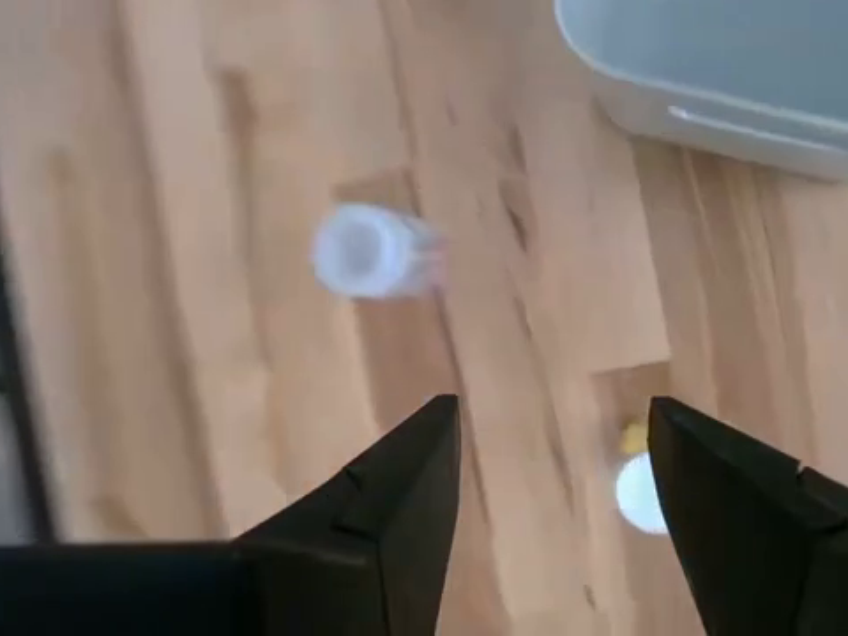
Estimate the left/right move needed to align the gripper with the small whitish pill bottle at (375, 255). Answer in inches. Answer in a sentence.
The left/right displacement of the small whitish pill bottle at (375, 255) relative to the tool tip is 2.2 inches to the left.

how far up or down should you move the gripper, in its own frame, to line up on the small whitish pill bottle at (375, 255) in inches? Answer in a sentence.
In the eye-in-hand camera, the up/down gap between the gripper's aim and the small whitish pill bottle at (375, 255) is 0.3 inches up.

How far is the small whitish pill bottle at (375, 255) beyond where the jaws currently end, along the gripper axis in inches? Answer in a sentence.
In the gripper's forward direction, the gap from the tips to the small whitish pill bottle at (375, 255) measures 3.7 inches.

